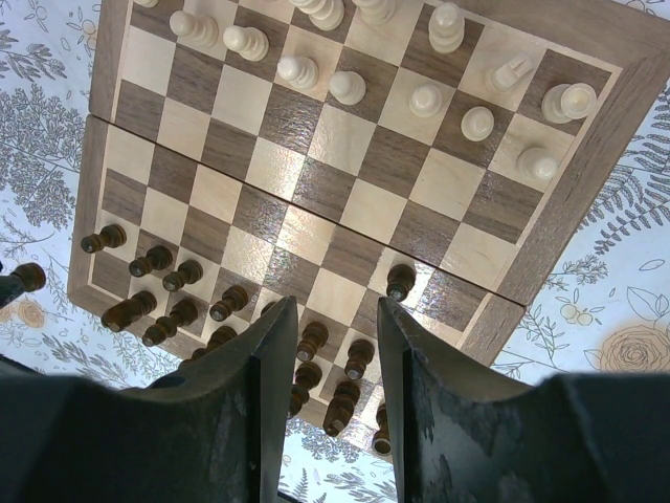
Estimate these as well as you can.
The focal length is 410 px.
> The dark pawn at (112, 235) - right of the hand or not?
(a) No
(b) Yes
(a) No
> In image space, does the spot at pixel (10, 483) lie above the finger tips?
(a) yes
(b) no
(b) no
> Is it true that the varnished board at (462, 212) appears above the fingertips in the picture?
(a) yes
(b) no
(a) yes
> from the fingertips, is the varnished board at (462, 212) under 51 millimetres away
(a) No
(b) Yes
(a) No
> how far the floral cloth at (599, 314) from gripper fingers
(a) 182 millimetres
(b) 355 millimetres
(a) 182 millimetres
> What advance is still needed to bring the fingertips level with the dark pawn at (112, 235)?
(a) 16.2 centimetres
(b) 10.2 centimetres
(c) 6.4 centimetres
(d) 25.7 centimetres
(b) 10.2 centimetres
